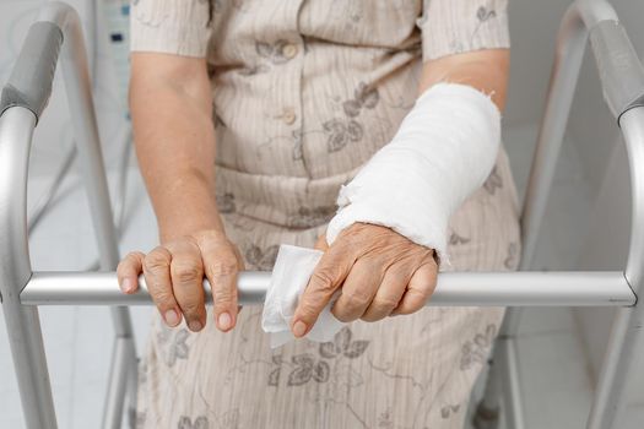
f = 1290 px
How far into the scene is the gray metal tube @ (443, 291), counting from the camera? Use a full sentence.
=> From the lens, the gray metal tube @ (443, 291) is about 944mm away.
